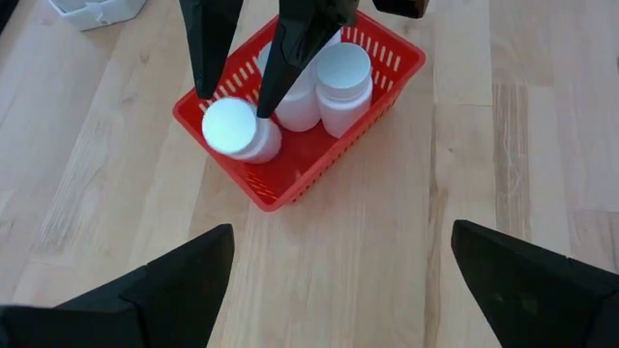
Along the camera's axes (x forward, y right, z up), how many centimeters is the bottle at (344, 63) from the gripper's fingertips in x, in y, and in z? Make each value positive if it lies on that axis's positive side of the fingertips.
(8.8, 1.0, 9.1)
